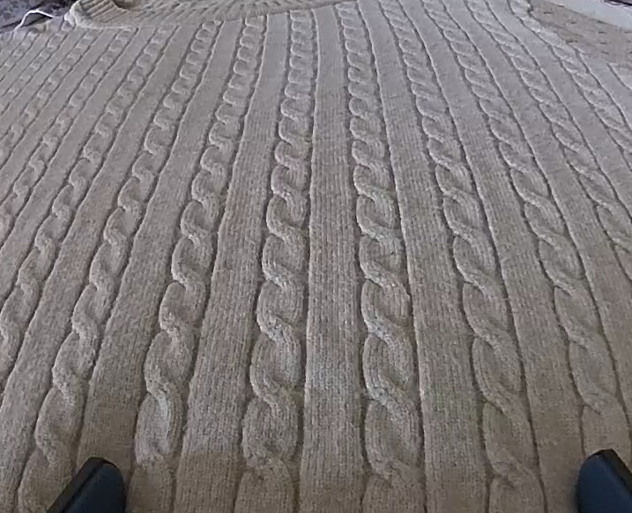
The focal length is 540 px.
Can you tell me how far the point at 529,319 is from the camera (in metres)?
0.131

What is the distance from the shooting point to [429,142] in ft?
0.637

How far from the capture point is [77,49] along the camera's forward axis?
312 millimetres

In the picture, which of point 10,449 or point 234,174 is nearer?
point 10,449

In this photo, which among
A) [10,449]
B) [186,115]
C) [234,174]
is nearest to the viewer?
[10,449]

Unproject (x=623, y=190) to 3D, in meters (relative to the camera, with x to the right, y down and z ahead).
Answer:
(0.108, -0.025, 0.170)

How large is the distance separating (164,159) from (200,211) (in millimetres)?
40

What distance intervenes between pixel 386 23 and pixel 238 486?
0.272 metres

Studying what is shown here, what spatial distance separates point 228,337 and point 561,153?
139 mm

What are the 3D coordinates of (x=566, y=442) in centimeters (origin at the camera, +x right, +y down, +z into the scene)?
(5.5, 4.1, 10.6)

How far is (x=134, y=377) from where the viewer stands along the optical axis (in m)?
0.124

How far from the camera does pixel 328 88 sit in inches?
9.13

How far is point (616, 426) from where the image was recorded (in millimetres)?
107

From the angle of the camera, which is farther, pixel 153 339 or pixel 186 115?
pixel 186 115

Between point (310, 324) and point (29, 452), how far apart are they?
7.6 centimetres

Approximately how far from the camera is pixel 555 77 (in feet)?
0.788

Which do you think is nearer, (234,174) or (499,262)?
(499,262)

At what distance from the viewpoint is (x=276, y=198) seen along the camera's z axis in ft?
0.563

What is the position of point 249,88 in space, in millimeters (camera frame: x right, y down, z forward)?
(-31, -77, 238)

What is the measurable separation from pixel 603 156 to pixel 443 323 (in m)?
0.110

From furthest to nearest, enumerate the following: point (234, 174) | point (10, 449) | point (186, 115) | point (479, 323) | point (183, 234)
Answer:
point (186, 115) > point (234, 174) > point (183, 234) > point (479, 323) > point (10, 449)

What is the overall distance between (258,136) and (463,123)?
0.260ft

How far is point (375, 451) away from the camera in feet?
0.356
